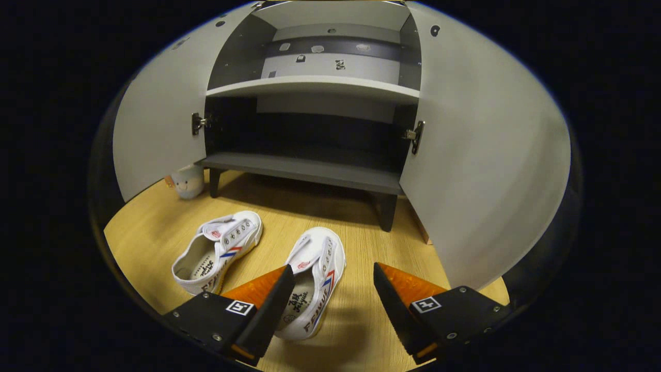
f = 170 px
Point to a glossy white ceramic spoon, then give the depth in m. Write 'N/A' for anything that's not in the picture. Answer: N/A
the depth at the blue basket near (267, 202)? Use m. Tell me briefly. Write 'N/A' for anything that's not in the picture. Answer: N/A
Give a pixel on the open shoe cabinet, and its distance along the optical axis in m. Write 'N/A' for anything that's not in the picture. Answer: (310, 170), 0.315 meters
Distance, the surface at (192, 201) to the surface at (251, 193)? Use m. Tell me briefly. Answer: About 0.183 meters.
